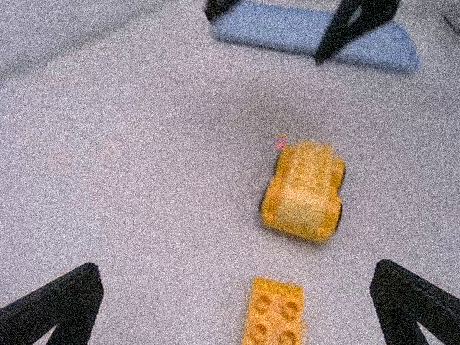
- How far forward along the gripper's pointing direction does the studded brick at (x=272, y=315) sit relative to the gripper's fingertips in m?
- Estimated 0.042 m.
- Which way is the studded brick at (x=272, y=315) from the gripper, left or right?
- The answer is right.
